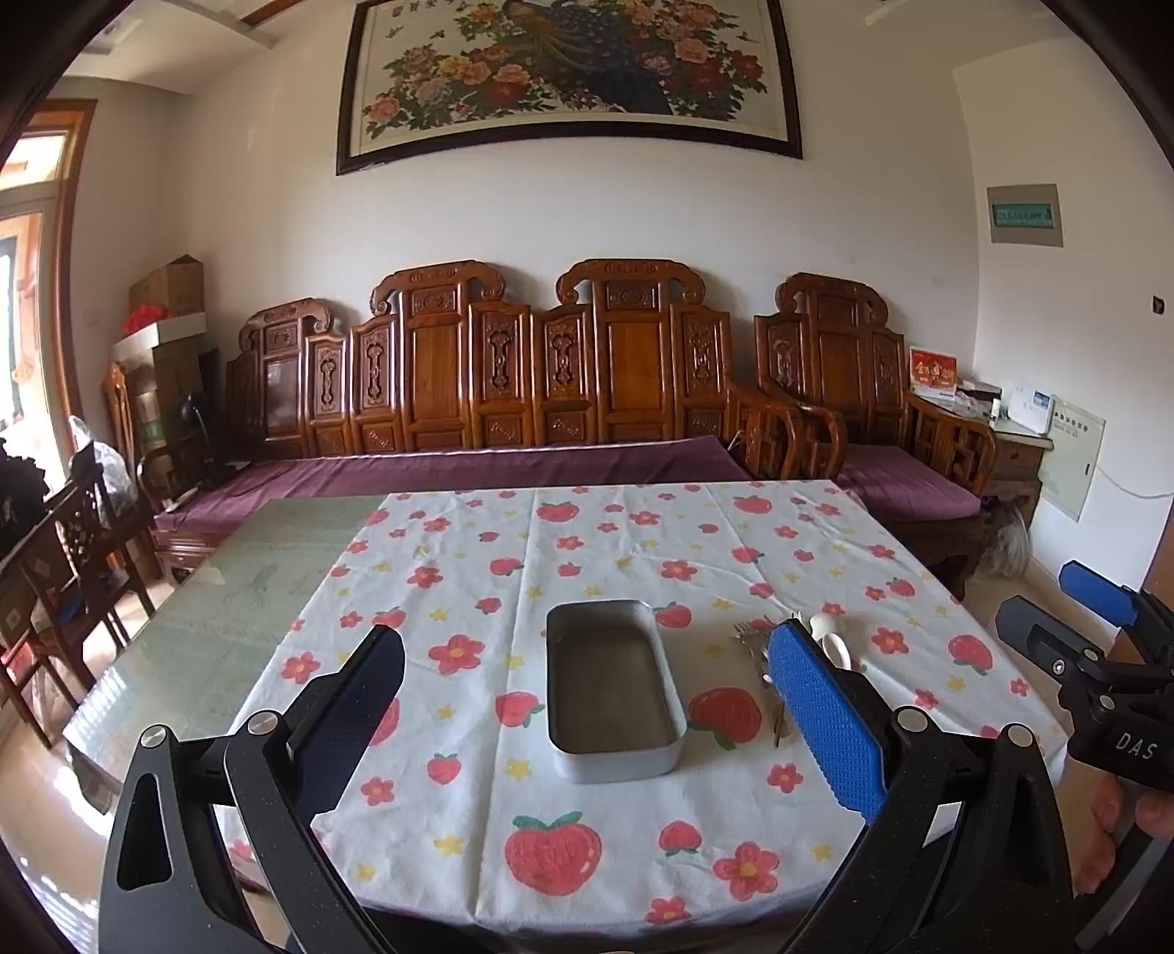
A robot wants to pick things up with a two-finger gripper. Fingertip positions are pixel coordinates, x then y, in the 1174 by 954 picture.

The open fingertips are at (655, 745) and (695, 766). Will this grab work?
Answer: Yes

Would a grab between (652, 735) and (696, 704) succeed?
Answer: Yes

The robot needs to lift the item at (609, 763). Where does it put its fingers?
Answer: [[631, 749], [668, 786]]

